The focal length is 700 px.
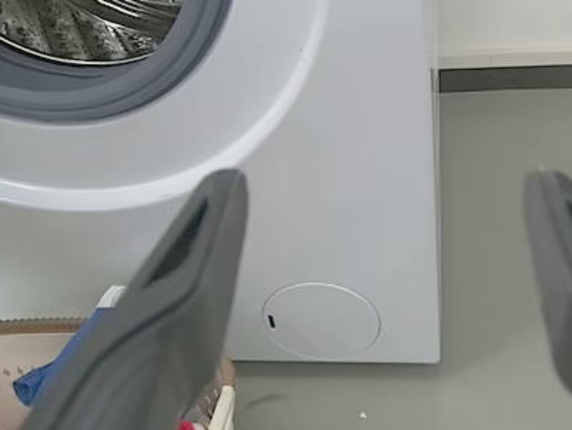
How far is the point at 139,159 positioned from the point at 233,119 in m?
0.096

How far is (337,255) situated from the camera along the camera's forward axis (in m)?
0.620

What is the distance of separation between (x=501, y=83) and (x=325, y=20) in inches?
28.25

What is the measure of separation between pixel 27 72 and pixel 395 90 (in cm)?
31.6

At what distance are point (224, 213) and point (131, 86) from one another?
487 millimetres

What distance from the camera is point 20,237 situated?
674 millimetres

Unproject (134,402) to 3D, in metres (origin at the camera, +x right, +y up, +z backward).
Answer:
(-0.016, -0.020, -0.079)

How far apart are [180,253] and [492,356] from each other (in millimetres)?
684

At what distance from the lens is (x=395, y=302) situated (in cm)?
64.8

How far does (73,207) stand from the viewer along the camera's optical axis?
63.8 cm

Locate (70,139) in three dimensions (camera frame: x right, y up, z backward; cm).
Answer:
(-17.9, 6.5, -61.2)

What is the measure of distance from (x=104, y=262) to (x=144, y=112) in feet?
0.538

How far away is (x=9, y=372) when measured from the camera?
0.683 meters

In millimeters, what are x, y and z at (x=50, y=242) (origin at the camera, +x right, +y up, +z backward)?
(-211, -22, -670)

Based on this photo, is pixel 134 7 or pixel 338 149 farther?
pixel 134 7

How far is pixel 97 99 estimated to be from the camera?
0.581m

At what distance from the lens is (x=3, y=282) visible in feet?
2.359

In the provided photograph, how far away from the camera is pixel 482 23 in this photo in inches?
41.74

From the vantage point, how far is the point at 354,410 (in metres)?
0.707
